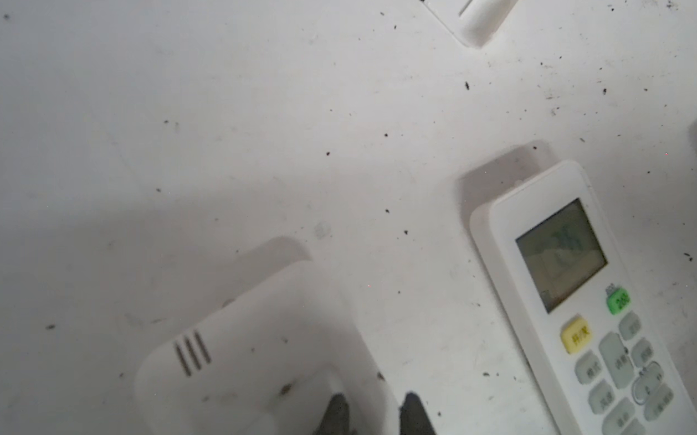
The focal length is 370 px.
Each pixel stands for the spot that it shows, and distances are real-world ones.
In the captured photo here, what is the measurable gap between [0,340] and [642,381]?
197mm

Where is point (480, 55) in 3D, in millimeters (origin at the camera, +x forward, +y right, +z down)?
(153, 57, -65)

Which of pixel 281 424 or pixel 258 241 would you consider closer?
pixel 281 424

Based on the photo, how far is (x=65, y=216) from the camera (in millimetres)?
102

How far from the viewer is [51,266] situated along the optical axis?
10.0 cm

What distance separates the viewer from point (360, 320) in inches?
4.79

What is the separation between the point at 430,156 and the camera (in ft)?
0.451

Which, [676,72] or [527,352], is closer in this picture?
[527,352]

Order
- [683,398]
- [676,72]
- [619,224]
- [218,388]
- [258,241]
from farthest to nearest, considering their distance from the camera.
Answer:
[676,72]
[619,224]
[683,398]
[258,241]
[218,388]

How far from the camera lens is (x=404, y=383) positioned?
123mm

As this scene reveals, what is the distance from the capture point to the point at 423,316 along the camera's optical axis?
12.8cm

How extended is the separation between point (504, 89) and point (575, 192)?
5.0cm

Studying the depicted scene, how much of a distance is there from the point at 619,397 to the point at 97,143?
18.6 cm

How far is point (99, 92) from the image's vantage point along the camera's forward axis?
4.28 inches

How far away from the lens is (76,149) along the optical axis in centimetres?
10.5

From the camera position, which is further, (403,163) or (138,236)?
(403,163)

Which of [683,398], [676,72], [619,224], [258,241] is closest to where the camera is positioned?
[258,241]

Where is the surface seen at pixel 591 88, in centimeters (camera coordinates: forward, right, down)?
(17.2, 11.9, -5.9)

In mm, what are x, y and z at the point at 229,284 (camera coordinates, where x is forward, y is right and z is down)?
(112, -34, 18)

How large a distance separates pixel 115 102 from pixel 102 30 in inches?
0.83

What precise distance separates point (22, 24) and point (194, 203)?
6.4cm

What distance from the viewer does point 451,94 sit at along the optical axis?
0.145 m

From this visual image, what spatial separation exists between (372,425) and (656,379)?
11.4 cm
